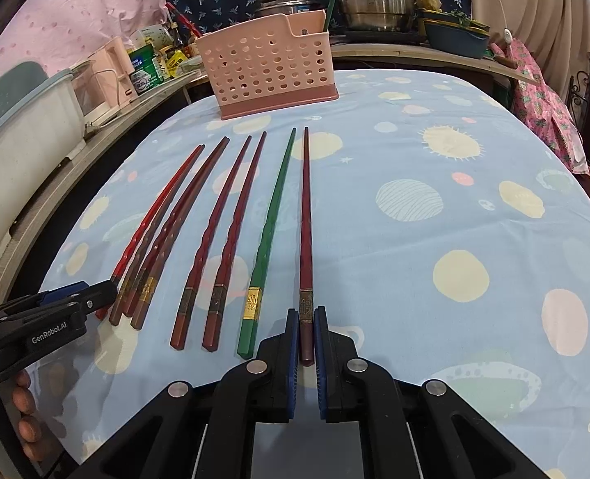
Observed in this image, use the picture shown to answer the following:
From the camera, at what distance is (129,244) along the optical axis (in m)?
0.202

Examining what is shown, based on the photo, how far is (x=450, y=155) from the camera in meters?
0.194

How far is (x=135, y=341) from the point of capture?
0.455ft

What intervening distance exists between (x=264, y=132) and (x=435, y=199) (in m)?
0.203

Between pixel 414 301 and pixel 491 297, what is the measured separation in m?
0.048

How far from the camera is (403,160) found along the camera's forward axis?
0.649ft

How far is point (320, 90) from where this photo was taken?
0.325 metres

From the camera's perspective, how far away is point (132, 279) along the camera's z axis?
176 mm

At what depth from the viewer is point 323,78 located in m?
0.314

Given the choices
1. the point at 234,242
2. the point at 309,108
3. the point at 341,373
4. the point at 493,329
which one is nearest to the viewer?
the point at 341,373

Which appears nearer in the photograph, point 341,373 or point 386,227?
point 341,373

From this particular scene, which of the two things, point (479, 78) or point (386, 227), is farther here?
point (479, 78)

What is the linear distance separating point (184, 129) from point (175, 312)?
35.4 centimetres

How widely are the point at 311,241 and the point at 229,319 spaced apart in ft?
0.227

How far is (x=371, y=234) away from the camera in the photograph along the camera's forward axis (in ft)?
0.509

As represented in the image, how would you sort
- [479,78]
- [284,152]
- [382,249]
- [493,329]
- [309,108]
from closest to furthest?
1. [493,329]
2. [382,249]
3. [284,152]
4. [309,108]
5. [479,78]

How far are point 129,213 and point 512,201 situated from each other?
373mm

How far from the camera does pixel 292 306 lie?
135 millimetres

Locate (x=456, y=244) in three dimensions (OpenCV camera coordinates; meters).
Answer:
(0.099, 0.002, 0.135)

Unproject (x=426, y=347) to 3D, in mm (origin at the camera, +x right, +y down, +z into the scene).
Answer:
(63, 52, 103)

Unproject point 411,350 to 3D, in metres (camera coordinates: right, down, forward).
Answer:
(0.056, 0.052, 0.104)

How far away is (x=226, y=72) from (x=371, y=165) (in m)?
0.270

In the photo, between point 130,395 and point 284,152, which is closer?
point 130,395
